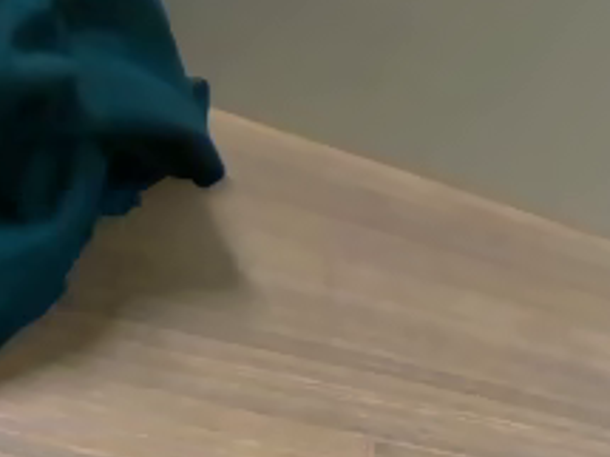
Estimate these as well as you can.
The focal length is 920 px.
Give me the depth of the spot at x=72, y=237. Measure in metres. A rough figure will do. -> Approx. 0.38 m
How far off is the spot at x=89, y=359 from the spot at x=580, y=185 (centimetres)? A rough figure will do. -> Approx. 37 cm
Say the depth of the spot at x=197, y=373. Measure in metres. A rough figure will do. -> Approx. 0.39 m
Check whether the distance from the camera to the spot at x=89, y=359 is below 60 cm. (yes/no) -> Yes
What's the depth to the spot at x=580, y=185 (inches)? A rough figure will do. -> Approx. 24 in
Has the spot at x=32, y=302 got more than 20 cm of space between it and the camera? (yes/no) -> Yes
